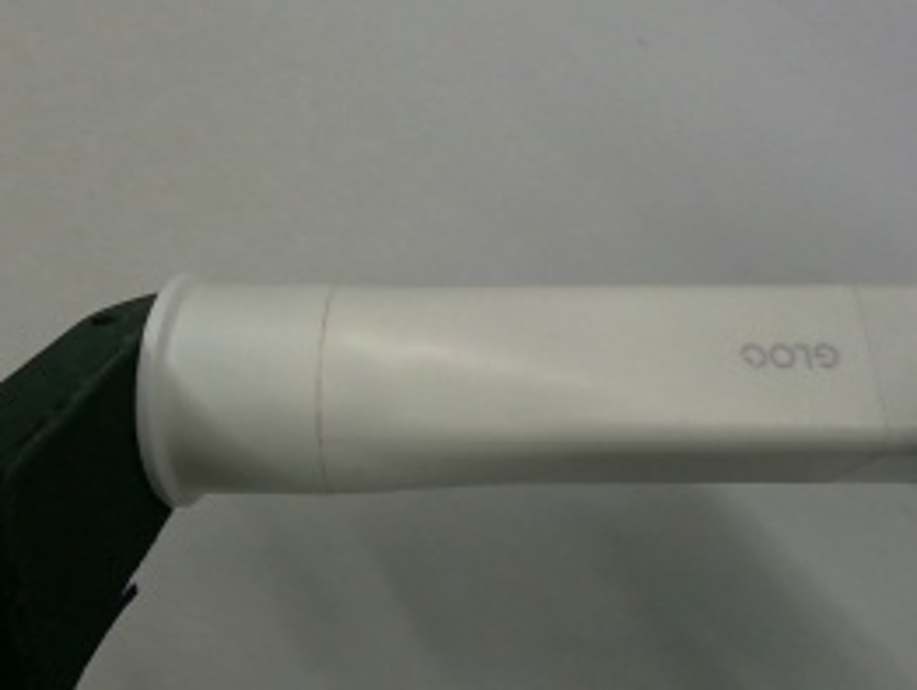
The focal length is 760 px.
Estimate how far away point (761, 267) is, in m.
0.159
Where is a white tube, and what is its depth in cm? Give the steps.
Pixel: (316, 387)
Edges: (567, 288), (567, 481)
Size in pixels = 481 - 288 = 193 px
True size ≈ 1.9 cm
Distance from the camera = focal length * true size / size in pixels = 760 * 1.9 / 193 = 7.5 cm
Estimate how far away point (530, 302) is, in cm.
7.6
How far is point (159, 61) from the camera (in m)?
0.177
